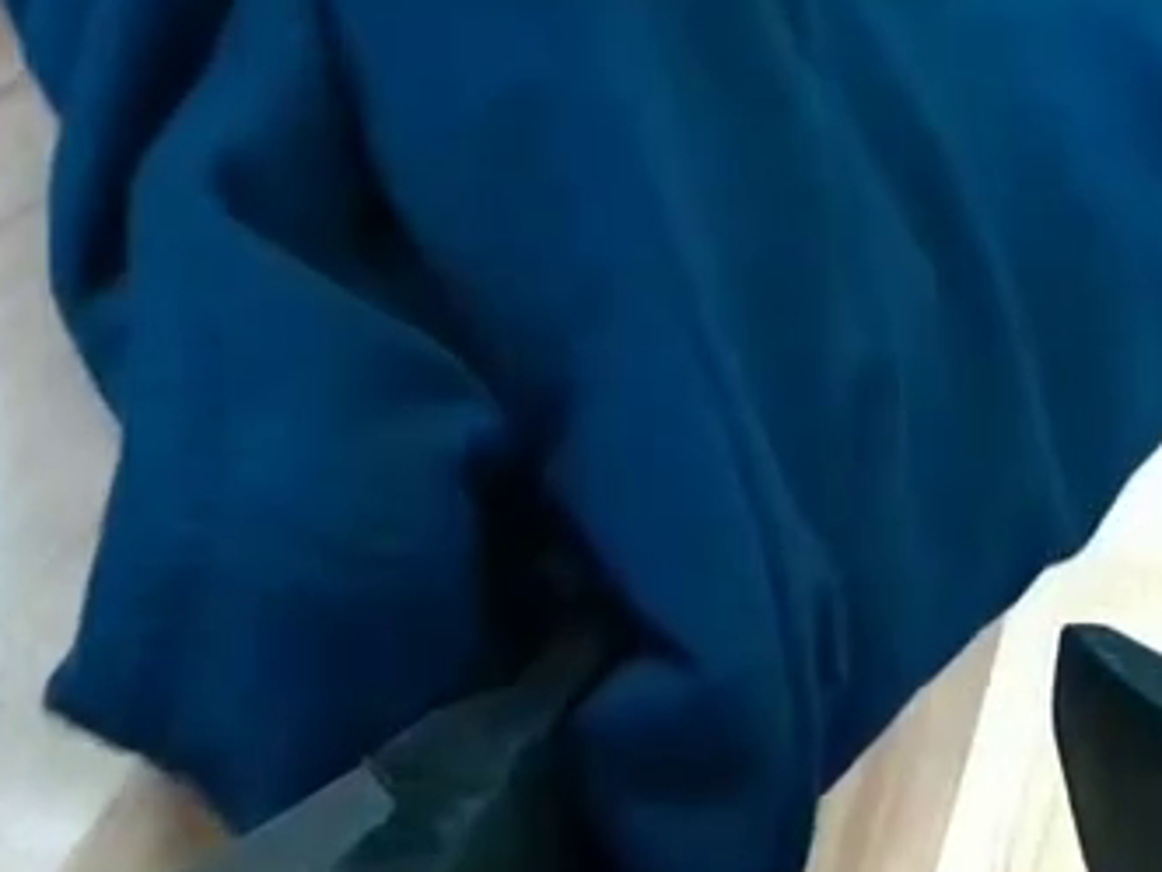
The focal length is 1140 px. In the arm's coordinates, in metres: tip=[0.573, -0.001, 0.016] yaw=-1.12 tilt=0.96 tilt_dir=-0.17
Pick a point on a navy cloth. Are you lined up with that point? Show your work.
Navy cloth: pixel (820, 183)
Where the gripper would land if lowered vertically: (827, 690)
Gap right in the image ≈ -0.006 m
Gap up in the image ≈ 0.053 m
Image right, in the arm's axes = (cos(yaw), sin(yaw)) = (cos(-1.12), sin(-1.12)) = (0.436, -0.900)
Image up, in the arm's axes = (-sin(yaw), cos(yaw)) = (0.900, 0.436)
Move = gap right × image right + gap up × image up = -0.006 × (0.436, -0.900) + 0.053 × (0.900, 0.436) = (0.045, 0.029) m
Goal = tip + move = (0.573, -0.001) + (0.045, 0.029) = (0.618, 0.028) m
Distance to move = √(0.045² + 0.029²) = 0.054 m
Lined up (within 0.02 m)? 0.054 ≥ 0.02, so no
